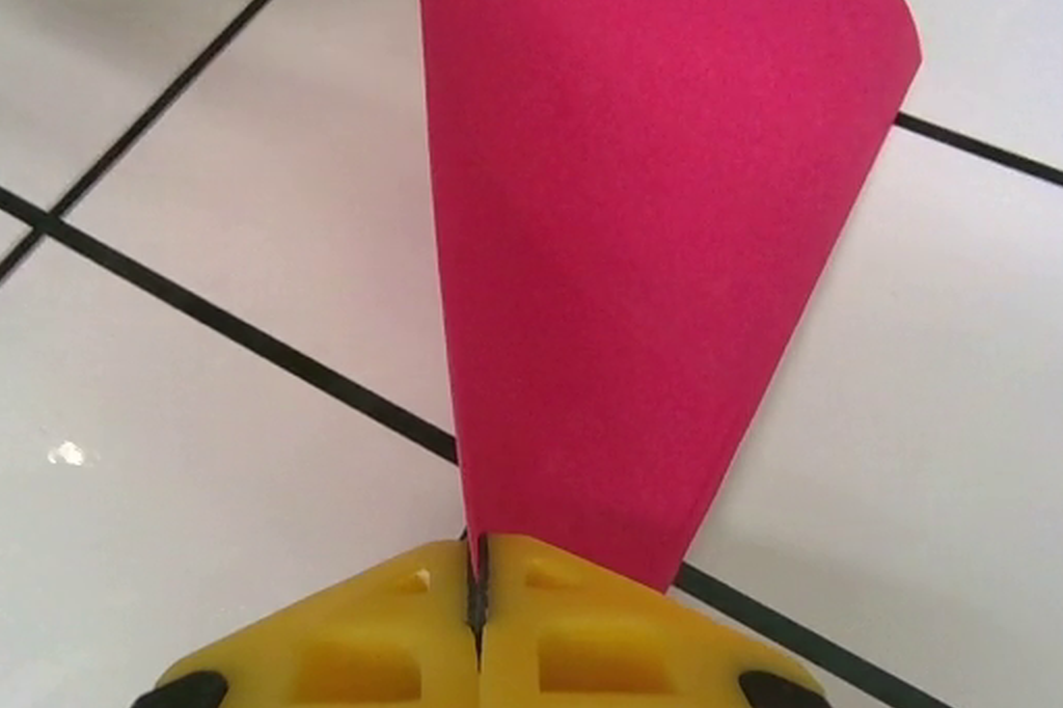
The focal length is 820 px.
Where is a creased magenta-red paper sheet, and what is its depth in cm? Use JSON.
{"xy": [673, 59], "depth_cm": 16.3}
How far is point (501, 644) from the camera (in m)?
0.07
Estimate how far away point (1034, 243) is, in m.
0.14
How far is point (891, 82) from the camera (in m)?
0.16
